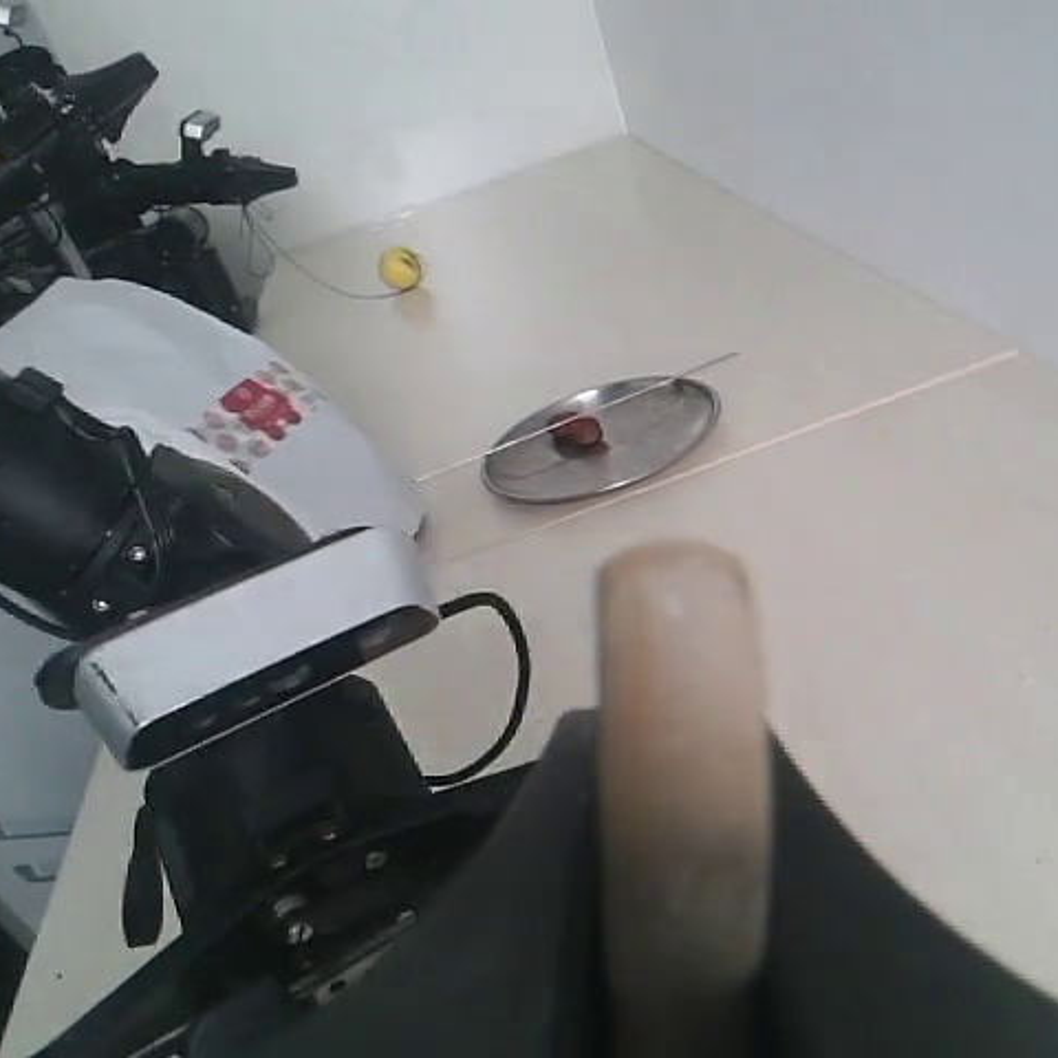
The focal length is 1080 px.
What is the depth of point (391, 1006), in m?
0.067
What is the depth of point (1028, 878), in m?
0.431
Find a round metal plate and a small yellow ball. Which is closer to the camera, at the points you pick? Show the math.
Round metal plate: at (655, 428), depth ≈ 86.0 cm
Small yellow ball: at (400, 265), depth ≈ 147.9 cm
Compare the depths: 86.0 < 147.9
Closer: round metal plate
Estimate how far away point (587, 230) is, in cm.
145.5
